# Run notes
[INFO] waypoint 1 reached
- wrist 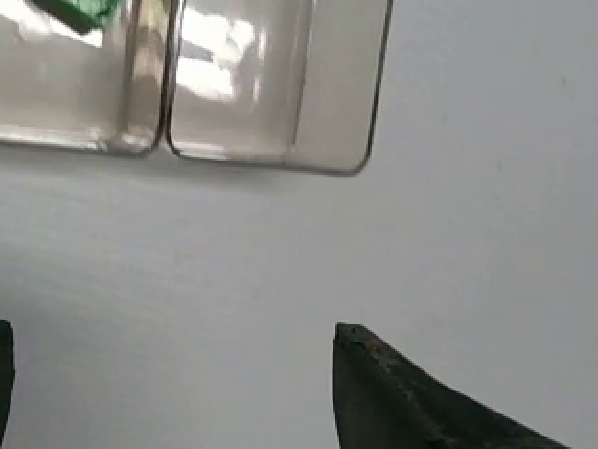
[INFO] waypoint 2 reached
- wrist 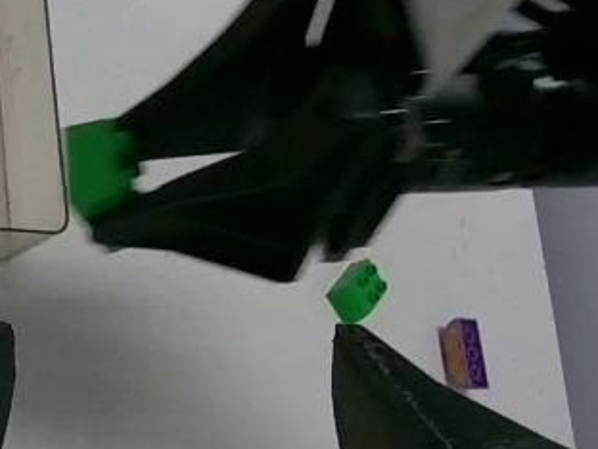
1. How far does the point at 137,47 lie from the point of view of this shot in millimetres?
Around 527 millimetres
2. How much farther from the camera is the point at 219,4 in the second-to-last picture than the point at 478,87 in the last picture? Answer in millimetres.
61 millimetres
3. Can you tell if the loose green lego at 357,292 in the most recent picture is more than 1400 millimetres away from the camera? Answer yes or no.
No
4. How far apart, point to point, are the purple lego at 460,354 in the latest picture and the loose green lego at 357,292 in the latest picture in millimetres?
Around 140 millimetres
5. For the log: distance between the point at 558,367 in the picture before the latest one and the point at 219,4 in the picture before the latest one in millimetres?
Around 266 millimetres
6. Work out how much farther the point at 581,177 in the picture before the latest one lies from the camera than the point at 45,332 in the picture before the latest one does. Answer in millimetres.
Around 108 millimetres
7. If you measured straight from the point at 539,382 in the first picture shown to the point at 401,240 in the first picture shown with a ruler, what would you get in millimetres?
Around 123 millimetres
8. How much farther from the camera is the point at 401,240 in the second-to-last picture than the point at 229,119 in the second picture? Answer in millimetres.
81 millimetres
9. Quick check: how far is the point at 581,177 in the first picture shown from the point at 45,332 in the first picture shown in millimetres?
Around 280 millimetres
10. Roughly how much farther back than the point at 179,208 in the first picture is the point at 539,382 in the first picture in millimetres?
Around 102 millimetres
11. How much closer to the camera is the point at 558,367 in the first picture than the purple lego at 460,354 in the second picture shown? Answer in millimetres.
259 millimetres
